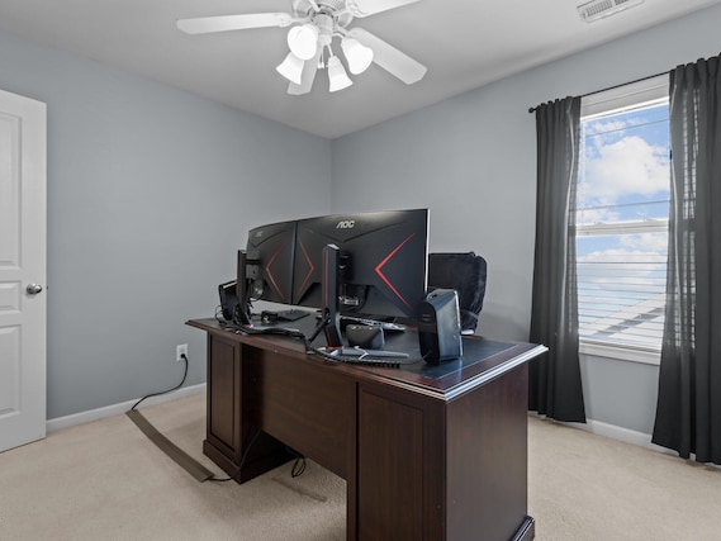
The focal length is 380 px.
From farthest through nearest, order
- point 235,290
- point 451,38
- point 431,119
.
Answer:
point 431,119
point 451,38
point 235,290

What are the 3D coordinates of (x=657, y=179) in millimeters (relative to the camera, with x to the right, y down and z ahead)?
(1800, -553, 2288)

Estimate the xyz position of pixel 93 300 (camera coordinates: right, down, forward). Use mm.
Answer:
(-1902, 217, 2701)

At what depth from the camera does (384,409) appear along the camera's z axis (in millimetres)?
1180

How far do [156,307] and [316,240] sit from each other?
213 cm

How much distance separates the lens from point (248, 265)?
1839 mm

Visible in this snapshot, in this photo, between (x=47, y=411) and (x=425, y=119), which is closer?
(x=47, y=411)

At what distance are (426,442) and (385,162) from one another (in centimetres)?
316

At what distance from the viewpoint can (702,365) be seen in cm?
202

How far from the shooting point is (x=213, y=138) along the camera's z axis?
10.9 feet

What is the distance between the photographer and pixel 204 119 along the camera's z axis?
128 inches

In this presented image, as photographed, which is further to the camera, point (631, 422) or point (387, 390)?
point (631, 422)

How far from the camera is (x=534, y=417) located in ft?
8.97

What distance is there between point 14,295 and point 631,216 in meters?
3.83

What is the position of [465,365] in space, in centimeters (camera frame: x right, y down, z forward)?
(34, 31, 122)

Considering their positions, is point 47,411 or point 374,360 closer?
point 374,360

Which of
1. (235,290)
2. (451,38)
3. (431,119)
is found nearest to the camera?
(235,290)

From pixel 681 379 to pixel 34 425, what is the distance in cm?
381

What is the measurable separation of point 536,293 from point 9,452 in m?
3.43

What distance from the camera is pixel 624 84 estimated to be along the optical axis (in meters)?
2.37

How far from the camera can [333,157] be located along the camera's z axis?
437 cm

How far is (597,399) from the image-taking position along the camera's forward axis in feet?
8.12

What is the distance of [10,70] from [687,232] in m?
4.13
